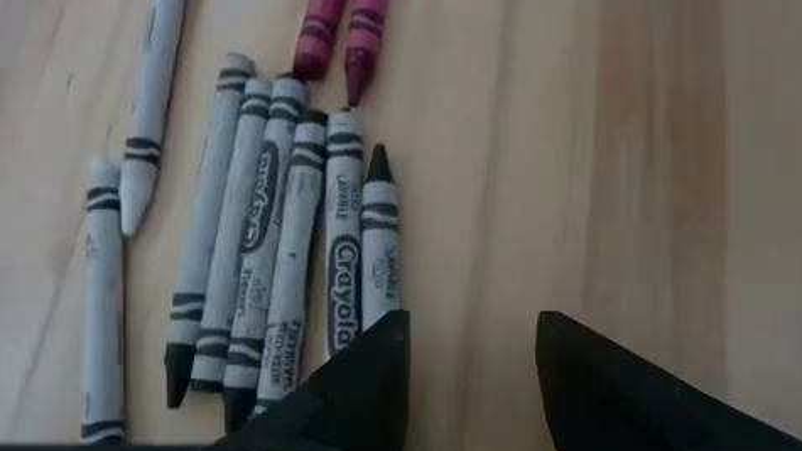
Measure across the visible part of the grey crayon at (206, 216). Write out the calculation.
True size ~ 8.9 cm
Opposite edges: (169, 402), (239, 54)
Apparent size = sqrt((239 - 169)**2 + (402 - 54)**2) = 355 px
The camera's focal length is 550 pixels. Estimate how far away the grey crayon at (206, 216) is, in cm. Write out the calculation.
Distance from the camera = focal length * true size / apparent size = 550 * 8.9 / 355 = 13.8 cm
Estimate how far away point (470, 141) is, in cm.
13.0
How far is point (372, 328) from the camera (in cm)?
9.4
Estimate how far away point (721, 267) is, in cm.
11.0
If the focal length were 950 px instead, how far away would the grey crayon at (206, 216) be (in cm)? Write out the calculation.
Distance from the camera = focal length * true size / apparent size = 950 * 8.9 / 355 = 23.8 cm
